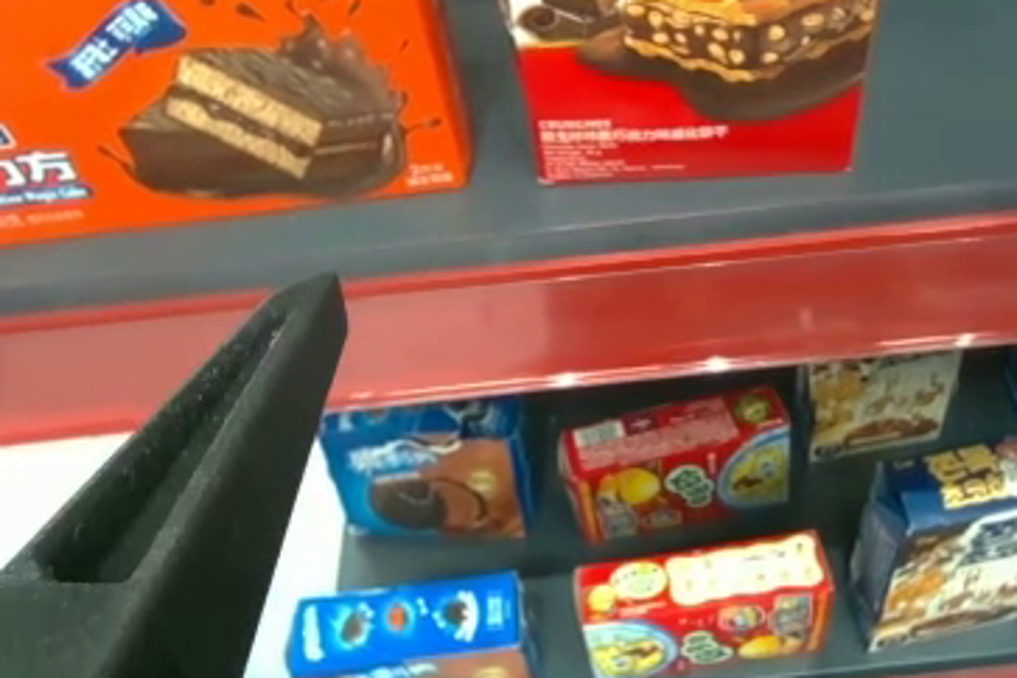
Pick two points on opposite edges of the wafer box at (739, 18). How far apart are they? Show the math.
Actual span ≈ 8.7 cm
Endpoints: (508, 18), (875, 18)
Span in the image = 875 - 508 = 367 px
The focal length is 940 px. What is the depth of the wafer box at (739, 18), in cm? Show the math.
Distance = focal length * actual span / span in the image = 940 * 8.7 / 367 = 22.3 cm
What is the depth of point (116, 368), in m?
0.25
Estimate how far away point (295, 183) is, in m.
0.25
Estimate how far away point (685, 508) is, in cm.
58.3
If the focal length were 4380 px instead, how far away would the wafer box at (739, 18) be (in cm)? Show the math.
Distance = focal length * actual span / span in the image = 4380 * 8.7 / 367 = 103.8 cm
